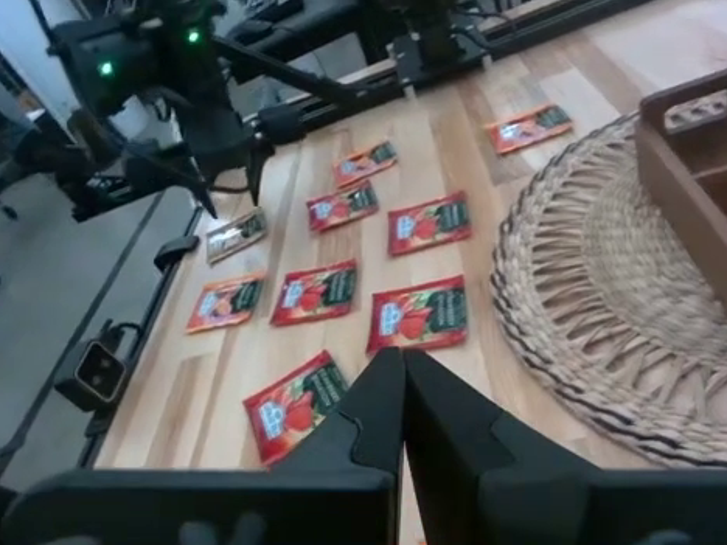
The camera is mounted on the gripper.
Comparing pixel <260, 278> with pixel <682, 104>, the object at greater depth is pixel <260, 278>.
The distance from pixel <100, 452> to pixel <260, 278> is 20.5 centimetres.
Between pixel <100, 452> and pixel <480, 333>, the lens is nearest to pixel <480, 333>.
